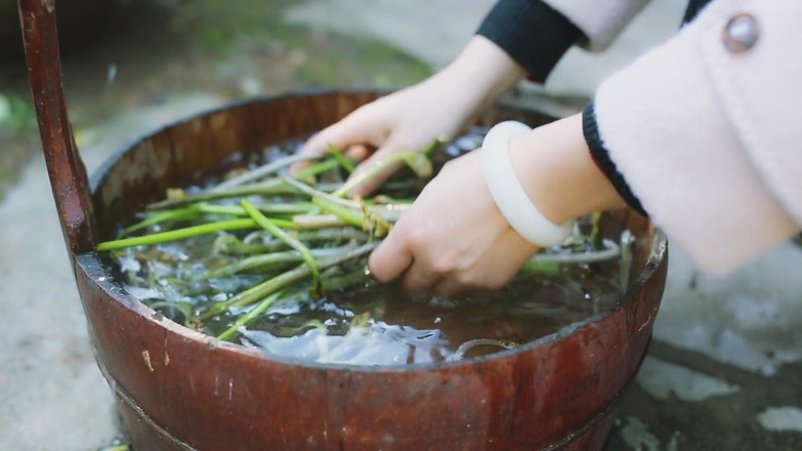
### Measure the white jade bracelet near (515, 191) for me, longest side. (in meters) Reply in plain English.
The length of the white jade bracelet near (515, 191) is about 0.08 m.

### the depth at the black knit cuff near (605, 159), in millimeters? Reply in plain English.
In this image, the depth of the black knit cuff near (605, 159) is roughly 684 mm.

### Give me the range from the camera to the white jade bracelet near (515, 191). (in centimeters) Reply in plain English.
From where the picture was taken, the white jade bracelet near (515, 191) is about 72 cm away.

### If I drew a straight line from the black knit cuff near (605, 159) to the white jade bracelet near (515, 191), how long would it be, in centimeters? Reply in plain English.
The distance separating the black knit cuff near (605, 159) and the white jade bracelet near (515, 191) is roughly 6 cm.

